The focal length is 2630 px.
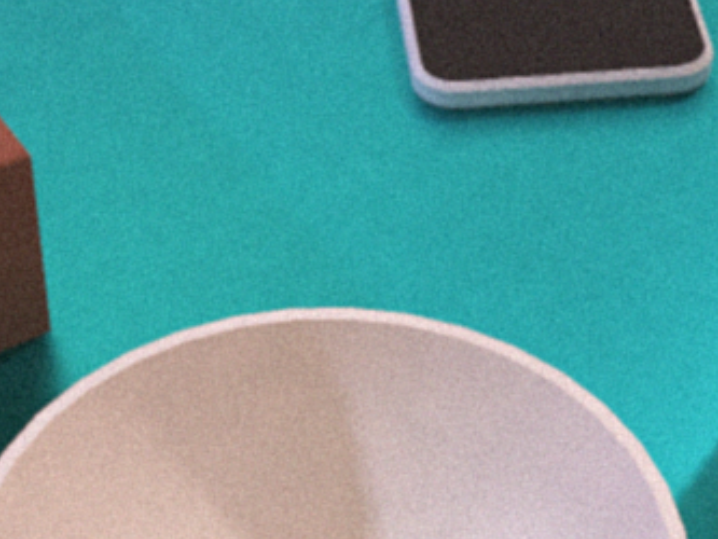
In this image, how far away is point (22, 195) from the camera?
0.56 meters

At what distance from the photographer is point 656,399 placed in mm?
575

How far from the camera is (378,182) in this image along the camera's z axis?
62.8 cm

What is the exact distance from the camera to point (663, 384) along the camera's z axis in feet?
1.90

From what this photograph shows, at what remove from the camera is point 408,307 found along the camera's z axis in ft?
1.96

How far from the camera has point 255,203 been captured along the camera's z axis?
62.3cm
